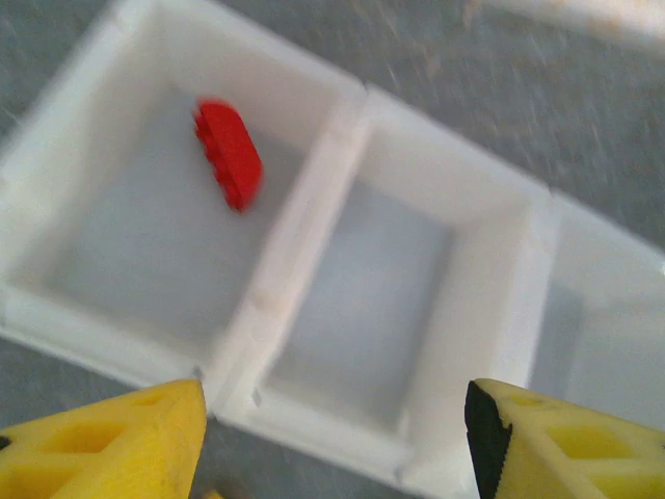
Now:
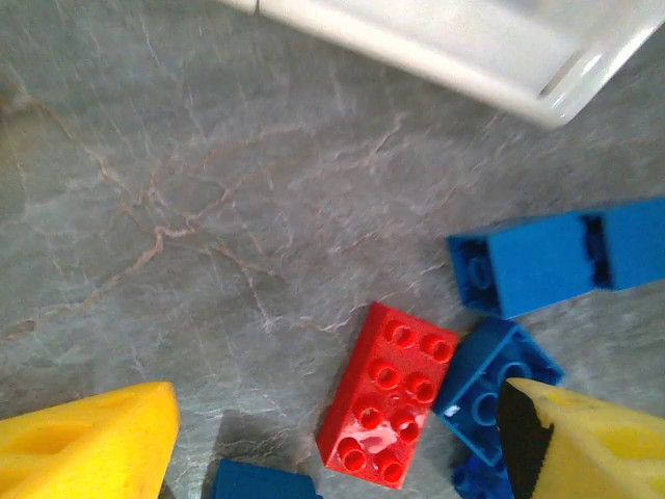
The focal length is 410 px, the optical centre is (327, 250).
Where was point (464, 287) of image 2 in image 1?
out of view
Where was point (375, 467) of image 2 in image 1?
out of view
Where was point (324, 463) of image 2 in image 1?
out of view
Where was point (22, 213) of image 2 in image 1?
out of view
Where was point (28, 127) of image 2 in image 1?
out of view
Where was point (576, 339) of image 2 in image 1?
out of view
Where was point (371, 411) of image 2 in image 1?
out of view
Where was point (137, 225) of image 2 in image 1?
out of view
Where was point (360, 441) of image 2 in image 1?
out of view
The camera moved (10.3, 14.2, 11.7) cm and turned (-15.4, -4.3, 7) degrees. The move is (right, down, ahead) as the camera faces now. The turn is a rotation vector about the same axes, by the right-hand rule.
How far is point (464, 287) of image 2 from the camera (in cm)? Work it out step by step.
Same point in image 1: out of view, so can't triangulate
Depth ≈ 17.6 cm
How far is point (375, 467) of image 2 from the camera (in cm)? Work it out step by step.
Same point in image 1: out of view, so can't triangulate
Depth ≈ 15.2 cm
